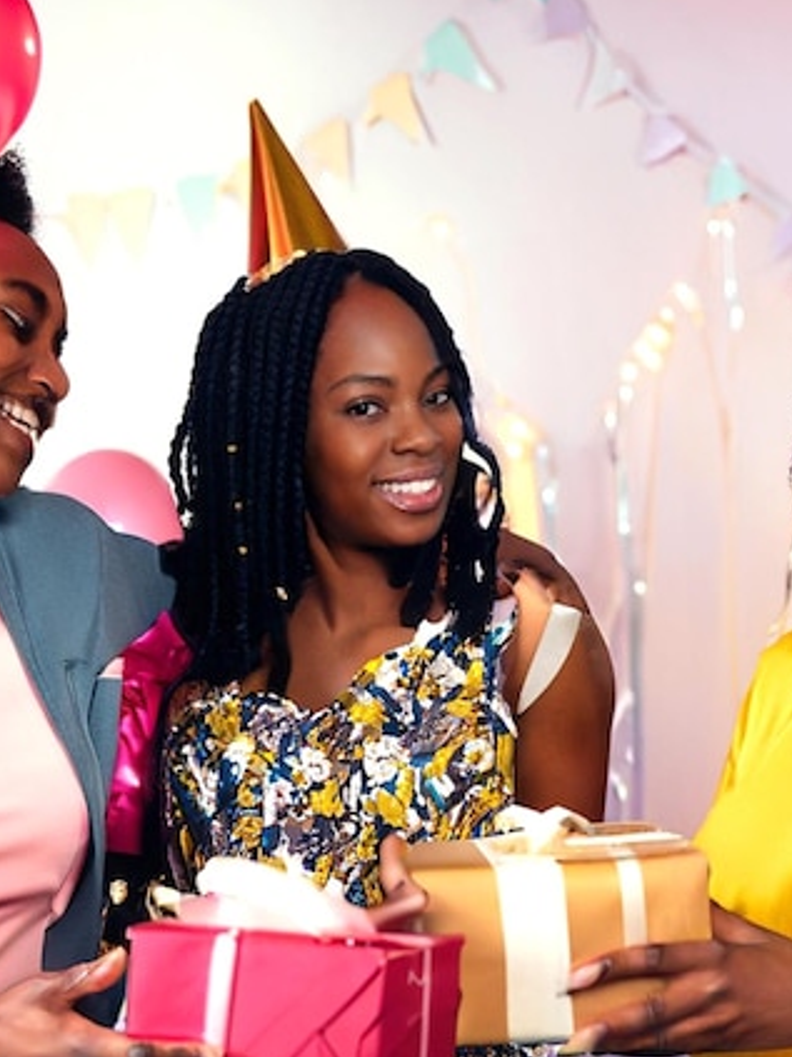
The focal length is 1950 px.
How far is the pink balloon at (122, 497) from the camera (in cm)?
289.1
